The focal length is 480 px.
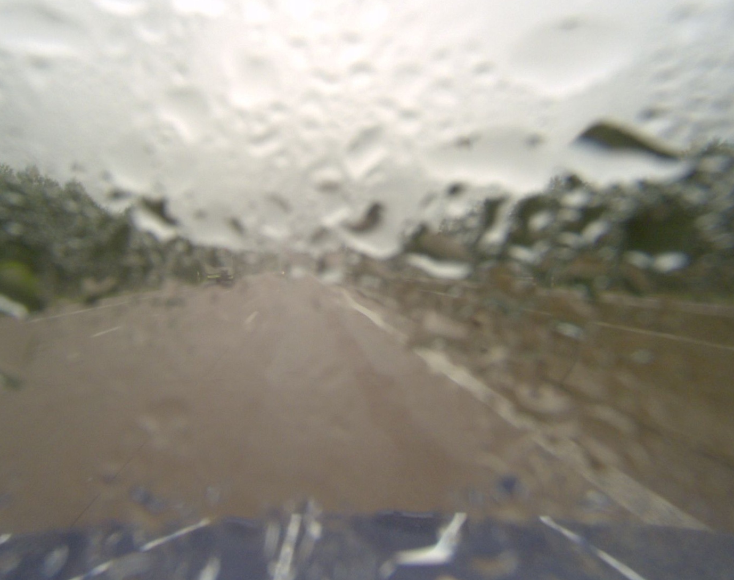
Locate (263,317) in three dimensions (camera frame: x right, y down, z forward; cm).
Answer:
(-350, 89, 1545)

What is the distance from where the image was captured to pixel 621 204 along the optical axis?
76.6 m

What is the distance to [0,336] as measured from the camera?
39.2ft

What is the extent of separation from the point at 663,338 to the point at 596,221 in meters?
76.4

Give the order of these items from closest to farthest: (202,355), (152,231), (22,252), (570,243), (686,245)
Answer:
(202,355) < (22,252) < (686,245) < (152,231) < (570,243)

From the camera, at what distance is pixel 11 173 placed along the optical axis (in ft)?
145

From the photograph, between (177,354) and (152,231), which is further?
(152,231)

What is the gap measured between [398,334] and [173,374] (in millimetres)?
5418

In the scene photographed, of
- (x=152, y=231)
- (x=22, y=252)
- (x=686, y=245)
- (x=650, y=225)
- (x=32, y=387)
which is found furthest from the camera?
(x=152, y=231)

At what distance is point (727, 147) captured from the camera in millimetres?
59110

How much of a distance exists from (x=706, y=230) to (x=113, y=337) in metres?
61.6

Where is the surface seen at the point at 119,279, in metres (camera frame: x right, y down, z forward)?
(-36.02, -1.51, 65.25)

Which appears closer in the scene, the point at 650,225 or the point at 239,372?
the point at 239,372

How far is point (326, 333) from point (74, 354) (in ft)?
18.3

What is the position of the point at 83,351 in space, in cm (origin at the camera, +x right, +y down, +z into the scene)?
(-609, 131, 958)

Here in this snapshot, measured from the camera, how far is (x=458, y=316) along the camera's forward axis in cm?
1036

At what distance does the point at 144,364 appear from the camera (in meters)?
8.17

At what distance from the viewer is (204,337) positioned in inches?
449

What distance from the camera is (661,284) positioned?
48.0 meters

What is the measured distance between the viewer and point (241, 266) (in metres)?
46.5

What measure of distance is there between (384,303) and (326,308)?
7.18 ft

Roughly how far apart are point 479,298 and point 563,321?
4.82m

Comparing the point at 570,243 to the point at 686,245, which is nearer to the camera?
the point at 686,245
